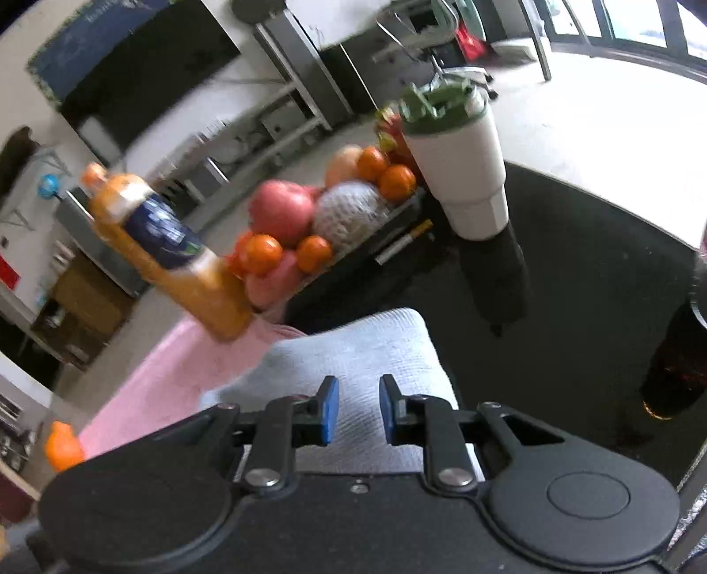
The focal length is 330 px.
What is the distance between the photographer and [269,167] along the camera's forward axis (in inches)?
82.12

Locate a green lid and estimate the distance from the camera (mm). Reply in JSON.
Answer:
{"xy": [450, 110], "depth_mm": 222}

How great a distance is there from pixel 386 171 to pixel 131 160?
2.23 metres

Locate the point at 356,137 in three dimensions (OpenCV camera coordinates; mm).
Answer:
(-25, -1002, 1796)

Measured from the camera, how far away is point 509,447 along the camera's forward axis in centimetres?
6.5

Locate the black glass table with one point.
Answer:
[588, 274]

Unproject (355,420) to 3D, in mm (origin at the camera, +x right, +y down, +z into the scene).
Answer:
(-3, 58, 159)

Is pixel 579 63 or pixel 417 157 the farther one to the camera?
pixel 579 63

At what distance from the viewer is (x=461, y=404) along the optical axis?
0.23 m

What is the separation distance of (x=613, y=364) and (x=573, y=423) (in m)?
0.06

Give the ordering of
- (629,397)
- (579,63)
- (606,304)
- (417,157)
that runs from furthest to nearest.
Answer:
(579,63) > (417,157) > (606,304) > (629,397)

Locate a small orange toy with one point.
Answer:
[62, 446]

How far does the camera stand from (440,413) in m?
0.09

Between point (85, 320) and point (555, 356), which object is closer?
point (555, 356)

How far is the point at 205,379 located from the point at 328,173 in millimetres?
311

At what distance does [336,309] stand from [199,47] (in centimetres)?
221.8

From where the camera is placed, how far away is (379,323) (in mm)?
212

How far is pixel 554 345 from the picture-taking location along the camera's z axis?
22.1 centimetres

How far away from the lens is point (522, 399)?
0.688 feet

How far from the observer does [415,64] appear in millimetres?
1693

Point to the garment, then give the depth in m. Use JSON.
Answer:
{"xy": [367, 353], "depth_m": 0.192}
